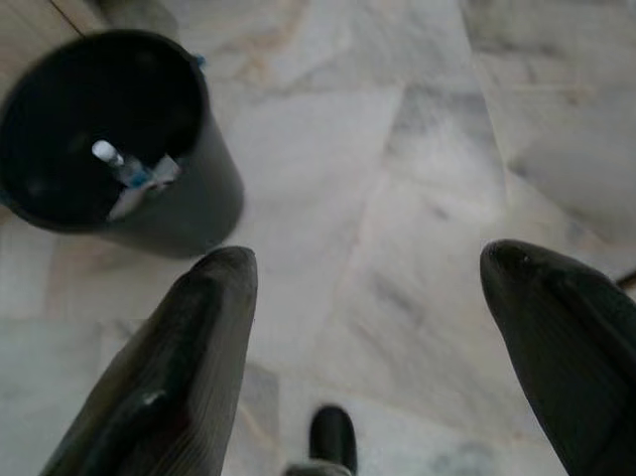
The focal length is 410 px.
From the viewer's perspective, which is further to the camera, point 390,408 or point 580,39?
point 580,39

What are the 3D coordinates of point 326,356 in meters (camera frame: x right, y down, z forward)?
(0.012, 0.200, 0.689)

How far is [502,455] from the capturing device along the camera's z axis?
0.63 meters

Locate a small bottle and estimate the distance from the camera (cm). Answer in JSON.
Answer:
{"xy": [119, 166], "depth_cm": 72.0}

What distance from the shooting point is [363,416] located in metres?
0.66

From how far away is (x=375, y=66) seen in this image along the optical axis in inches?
32.16

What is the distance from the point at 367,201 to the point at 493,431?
42.7 cm

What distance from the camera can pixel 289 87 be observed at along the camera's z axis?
0.83 metres

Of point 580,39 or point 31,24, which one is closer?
point 31,24

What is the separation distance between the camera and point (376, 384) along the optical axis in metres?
0.67

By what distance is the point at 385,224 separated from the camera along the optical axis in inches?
28.98

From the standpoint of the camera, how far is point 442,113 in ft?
2.57

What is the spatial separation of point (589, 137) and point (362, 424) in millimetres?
690

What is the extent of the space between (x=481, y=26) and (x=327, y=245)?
55.6 cm

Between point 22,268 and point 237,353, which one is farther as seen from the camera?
point 22,268

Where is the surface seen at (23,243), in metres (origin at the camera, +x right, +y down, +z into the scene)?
(-0.604, 0.010, 0.832)

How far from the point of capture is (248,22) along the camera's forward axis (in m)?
0.87
